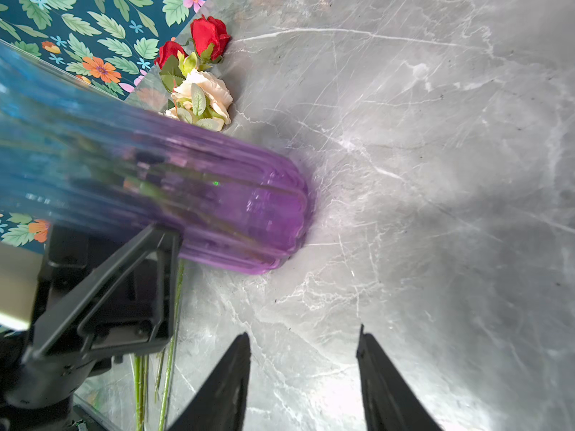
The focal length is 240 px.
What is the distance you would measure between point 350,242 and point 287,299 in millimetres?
76

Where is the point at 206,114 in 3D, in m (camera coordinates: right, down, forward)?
(-0.106, -0.126, 0.324)

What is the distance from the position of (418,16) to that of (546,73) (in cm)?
10.4

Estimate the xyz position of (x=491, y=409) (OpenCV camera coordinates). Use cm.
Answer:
(10.4, 9.3, 11.9)

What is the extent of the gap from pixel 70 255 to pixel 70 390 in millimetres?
105

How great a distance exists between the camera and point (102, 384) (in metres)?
0.445

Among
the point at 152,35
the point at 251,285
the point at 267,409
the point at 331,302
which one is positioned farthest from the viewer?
the point at 152,35

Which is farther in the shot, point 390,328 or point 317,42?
point 317,42

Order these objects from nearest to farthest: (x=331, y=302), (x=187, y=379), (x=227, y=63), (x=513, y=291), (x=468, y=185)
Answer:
(x=513, y=291)
(x=468, y=185)
(x=331, y=302)
(x=187, y=379)
(x=227, y=63)

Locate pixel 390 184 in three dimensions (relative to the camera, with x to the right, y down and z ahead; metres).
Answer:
(0.077, -0.022, 0.175)

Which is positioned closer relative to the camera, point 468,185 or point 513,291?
point 513,291

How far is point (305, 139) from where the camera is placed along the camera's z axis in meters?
0.240

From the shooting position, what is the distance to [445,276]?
5.60 inches

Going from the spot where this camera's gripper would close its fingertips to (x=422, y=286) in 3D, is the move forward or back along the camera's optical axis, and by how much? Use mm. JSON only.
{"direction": "forward", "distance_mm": 54}

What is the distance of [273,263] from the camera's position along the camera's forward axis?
201 mm

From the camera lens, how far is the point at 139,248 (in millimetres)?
131

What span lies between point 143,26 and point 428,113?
0.711 metres

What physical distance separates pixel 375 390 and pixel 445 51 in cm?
20.7

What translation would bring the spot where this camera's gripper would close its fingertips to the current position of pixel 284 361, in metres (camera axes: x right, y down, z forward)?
(-0.006, 0.067, 0.111)

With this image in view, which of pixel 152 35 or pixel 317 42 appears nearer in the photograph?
pixel 317 42

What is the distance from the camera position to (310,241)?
8.36 inches

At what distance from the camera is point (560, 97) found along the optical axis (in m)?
0.122

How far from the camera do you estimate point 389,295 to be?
16.2 cm

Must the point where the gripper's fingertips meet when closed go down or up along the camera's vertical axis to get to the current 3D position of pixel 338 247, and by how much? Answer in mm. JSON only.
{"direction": "up", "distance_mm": 24}

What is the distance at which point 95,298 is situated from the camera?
5.08 inches

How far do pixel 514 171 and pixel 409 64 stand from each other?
108 mm

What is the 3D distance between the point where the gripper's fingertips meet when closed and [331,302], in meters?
0.099
